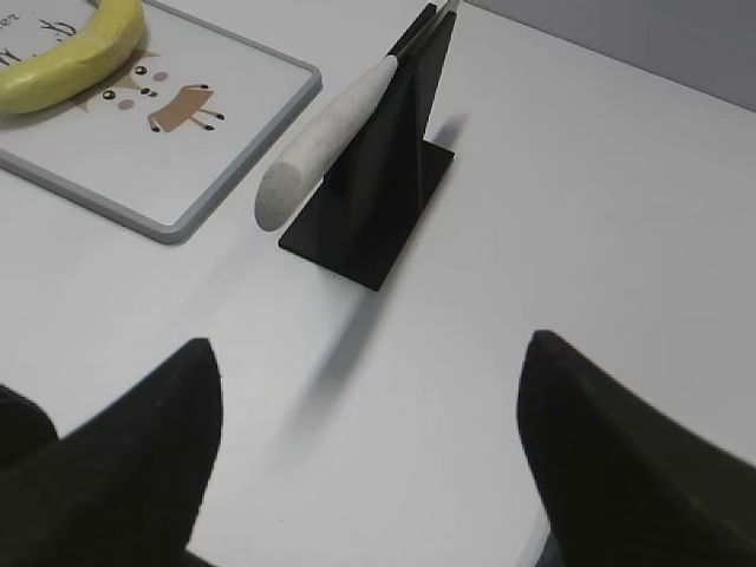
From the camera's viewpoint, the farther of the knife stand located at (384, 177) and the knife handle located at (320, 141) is the knife stand.
